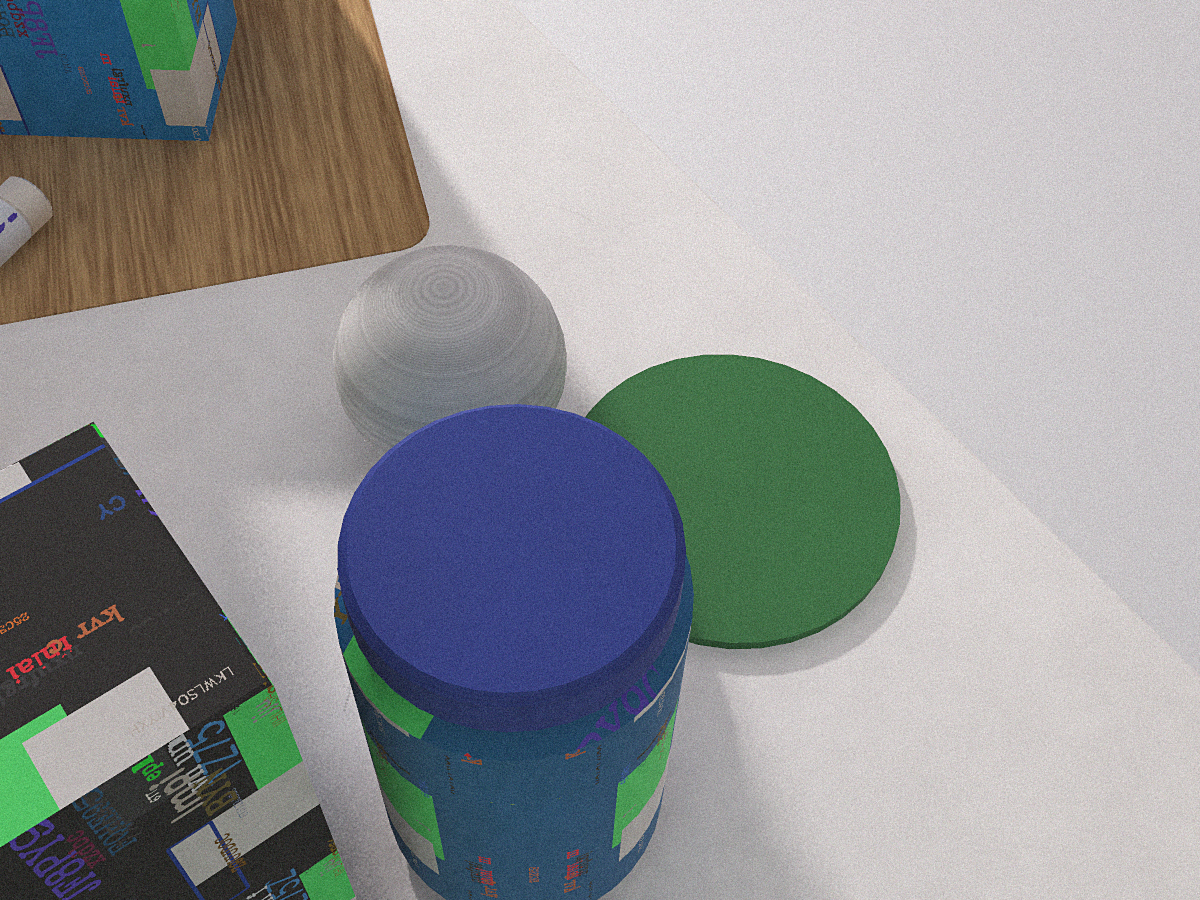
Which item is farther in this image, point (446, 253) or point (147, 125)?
point (147, 125)

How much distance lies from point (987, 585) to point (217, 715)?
0.874ft

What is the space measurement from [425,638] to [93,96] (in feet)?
1.018

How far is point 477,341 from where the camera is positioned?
38.9 cm

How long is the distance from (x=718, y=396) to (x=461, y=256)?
9.7 centimetres

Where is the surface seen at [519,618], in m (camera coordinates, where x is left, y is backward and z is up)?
(0.015, -0.267, -0.031)

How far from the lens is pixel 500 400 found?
39.4 centimetres

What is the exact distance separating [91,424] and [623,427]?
0.726 feet

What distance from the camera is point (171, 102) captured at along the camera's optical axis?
496 mm

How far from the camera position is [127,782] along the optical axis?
0.696ft

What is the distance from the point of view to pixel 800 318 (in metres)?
0.475

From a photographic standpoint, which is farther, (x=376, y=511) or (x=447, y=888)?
(x=447, y=888)

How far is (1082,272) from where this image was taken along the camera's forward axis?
5.211 ft

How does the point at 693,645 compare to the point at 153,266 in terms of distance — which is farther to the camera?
the point at 153,266

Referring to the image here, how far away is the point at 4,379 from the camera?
1.491ft

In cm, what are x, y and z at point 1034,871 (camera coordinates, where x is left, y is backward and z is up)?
(-11.2, -37.6, -10.9)

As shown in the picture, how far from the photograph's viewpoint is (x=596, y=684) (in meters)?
0.262
